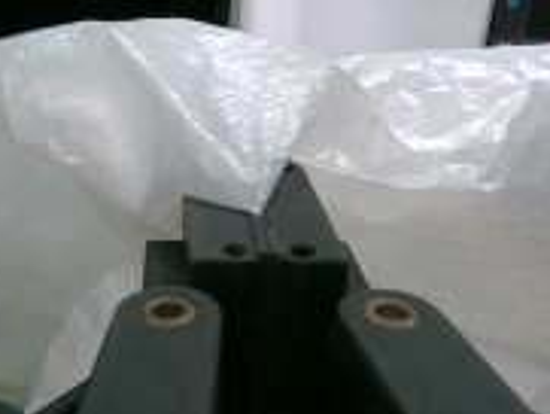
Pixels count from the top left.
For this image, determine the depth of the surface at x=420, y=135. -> Around 134 millimeters.
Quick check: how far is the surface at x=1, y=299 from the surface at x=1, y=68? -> Around 72 millimeters.
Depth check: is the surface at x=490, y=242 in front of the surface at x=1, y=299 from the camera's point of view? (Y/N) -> Y.
